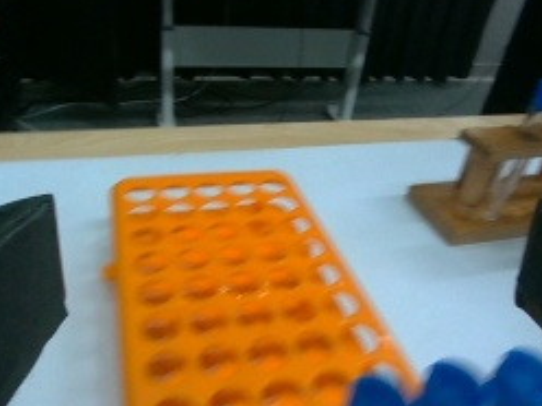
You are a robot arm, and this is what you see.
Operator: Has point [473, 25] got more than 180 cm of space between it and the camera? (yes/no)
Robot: yes
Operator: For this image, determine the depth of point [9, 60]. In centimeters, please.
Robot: 177.4 cm
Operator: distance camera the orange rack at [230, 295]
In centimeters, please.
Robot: 23.8 cm
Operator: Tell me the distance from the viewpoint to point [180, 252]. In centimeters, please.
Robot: 26.1 cm
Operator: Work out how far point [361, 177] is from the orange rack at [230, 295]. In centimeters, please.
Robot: 24.8 cm
